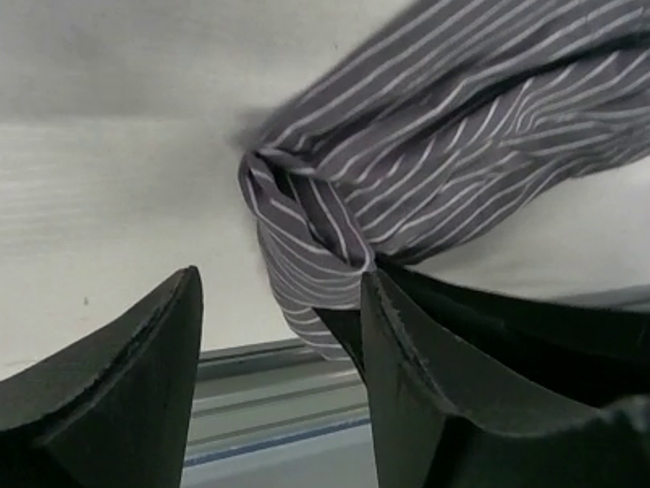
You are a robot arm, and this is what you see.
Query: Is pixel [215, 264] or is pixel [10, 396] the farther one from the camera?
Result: Pixel [215, 264] is the farther one.
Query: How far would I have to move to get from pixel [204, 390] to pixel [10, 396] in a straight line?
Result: They're about 0.230 m apart.
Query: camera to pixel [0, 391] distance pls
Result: Its depth is about 0.080 m.
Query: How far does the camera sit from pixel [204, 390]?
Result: Around 0.301 m.
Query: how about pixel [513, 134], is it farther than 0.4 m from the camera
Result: no
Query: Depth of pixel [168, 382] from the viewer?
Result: 0.114 m, roughly.
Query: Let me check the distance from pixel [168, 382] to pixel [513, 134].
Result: That's roughly 0.163 m.
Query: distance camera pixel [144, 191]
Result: Roughly 0.195 m from the viewpoint.
